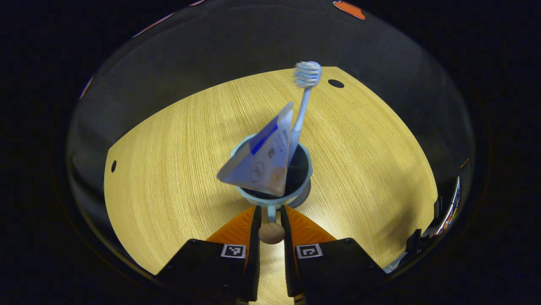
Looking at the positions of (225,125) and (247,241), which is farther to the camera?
(225,125)

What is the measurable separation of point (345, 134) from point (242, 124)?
21.3 cm

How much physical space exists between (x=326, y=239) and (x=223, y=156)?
21.2cm

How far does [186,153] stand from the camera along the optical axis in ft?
0.780

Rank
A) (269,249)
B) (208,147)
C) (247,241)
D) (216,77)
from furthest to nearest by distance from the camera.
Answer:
(216,77)
(208,147)
(269,249)
(247,241)

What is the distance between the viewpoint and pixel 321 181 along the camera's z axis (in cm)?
20.8

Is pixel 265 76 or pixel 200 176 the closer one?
pixel 200 176

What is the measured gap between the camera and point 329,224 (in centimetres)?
17.9

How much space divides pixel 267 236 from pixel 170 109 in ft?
1.463

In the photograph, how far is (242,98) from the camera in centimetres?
30.1

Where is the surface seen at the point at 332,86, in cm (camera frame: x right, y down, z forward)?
(18.0, -23.0, 31.8)

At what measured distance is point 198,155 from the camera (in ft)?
0.768

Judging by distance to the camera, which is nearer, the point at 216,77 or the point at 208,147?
the point at 208,147

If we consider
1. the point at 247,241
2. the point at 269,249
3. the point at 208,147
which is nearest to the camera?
the point at 247,241

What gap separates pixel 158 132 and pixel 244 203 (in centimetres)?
32.4

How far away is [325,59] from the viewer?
1.192 feet

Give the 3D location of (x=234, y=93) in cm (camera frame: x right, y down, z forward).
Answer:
(-9.5, -18.5, 31.3)

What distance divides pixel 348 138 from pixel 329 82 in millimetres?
232

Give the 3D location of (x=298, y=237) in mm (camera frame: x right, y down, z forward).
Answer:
(20, 67, 81)

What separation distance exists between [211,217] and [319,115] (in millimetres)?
304

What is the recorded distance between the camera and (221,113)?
27.9cm

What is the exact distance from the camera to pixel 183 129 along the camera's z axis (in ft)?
0.878

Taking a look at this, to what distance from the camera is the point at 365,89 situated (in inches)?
12.92
